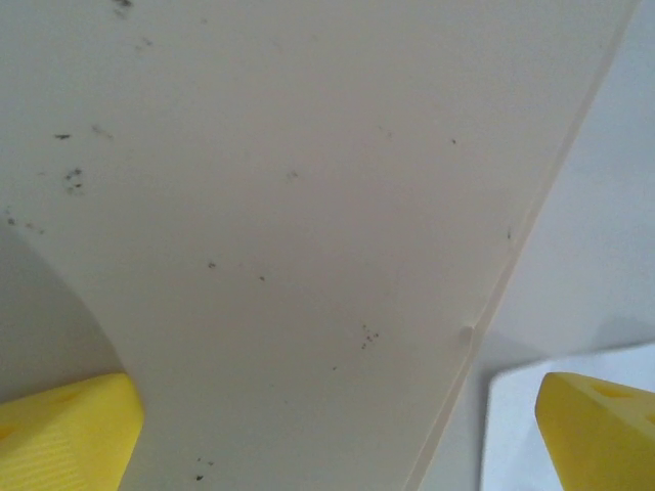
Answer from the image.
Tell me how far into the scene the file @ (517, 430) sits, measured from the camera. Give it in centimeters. That's 14.0 cm.
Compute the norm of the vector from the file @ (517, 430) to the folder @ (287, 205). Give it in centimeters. 11.4 cm or so.
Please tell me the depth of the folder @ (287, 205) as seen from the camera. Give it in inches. 4.1 in from the camera.
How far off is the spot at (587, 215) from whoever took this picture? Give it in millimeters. About 148 mm.
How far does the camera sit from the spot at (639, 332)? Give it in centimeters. About 16.4 cm.
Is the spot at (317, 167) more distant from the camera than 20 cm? no
